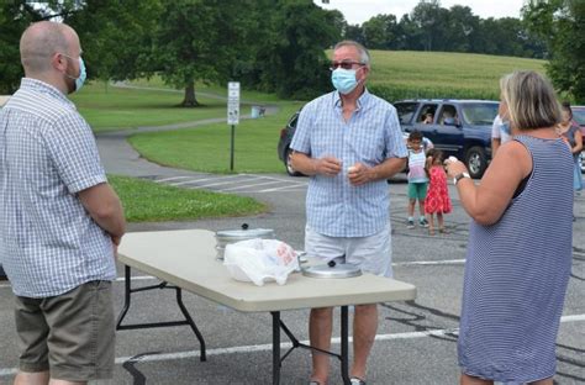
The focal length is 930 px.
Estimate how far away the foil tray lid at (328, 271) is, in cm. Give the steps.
Edge pixels: (302, 272), (360, 270)
Real size ≈ 28.4 cm
Size in pixels = sqrt((360 - 302)^2 + (272 - 270)^2) = 58 px
Depth = focal length * real size / size in pixels = 930 * 28.4 / 58 = 455.4 cm
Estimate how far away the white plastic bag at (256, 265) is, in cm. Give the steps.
Edge pixels: (223, 262), (299, 262)
Real size ≈ 35.2 cm
Size in pixels = 299 - 223 = 76 px
Depth = focal length * real size / size in pixels = 930 * 35.2 / 76 = 430.7 cm
